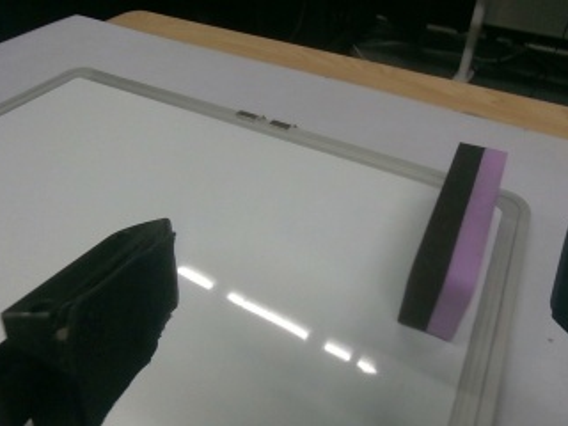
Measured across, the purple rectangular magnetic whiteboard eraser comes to 3cm.
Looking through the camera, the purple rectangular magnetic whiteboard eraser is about 17cm away.
